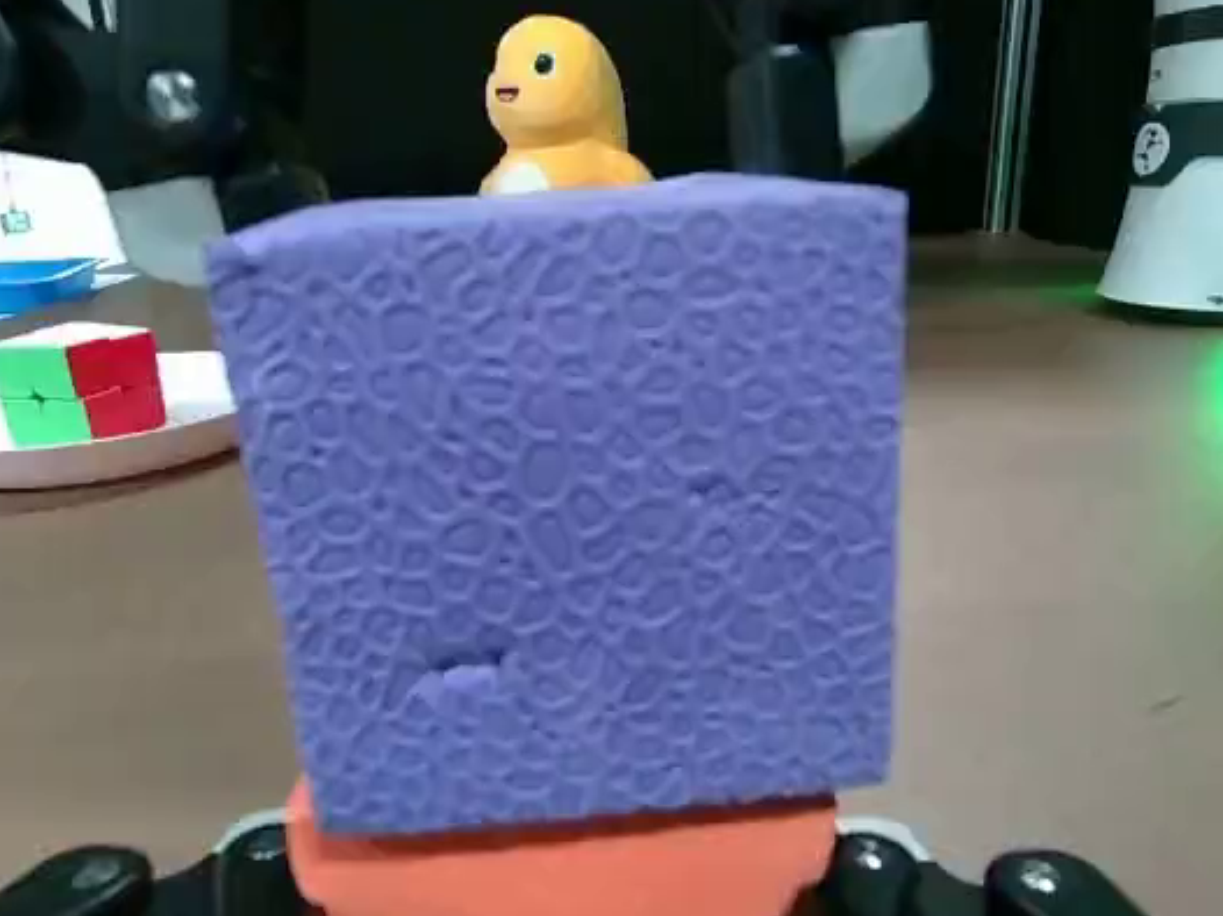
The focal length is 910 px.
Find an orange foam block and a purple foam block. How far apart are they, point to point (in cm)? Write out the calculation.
Orange foam block: pixel (621, 914), depth ≈ 9.5 cm
Purple foam block: pixel (570, 440), depth ≈ 8.0 cm
Difference across the image ≈ 5.0 cm
Depth difference = 9.5 - 8.0 = 1.5 cm
Total distance = sqrt(difference across the image^2 + depth difference^2) = sqrt(5.0^2 + 1.5^2) = 5.2 cm
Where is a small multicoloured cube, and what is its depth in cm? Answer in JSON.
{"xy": [75, 382], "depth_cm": 39.7}
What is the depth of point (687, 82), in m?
1.211
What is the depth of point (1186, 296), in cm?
63.8
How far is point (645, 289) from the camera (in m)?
0.077
